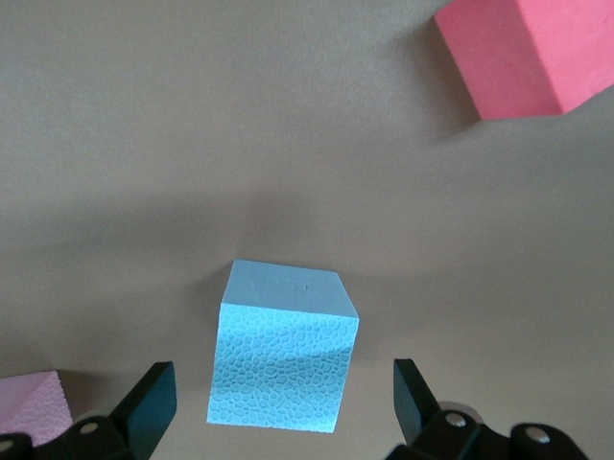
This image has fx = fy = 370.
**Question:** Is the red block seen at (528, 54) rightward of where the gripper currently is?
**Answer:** yes

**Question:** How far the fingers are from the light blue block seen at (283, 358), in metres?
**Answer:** approximately 0.007 m

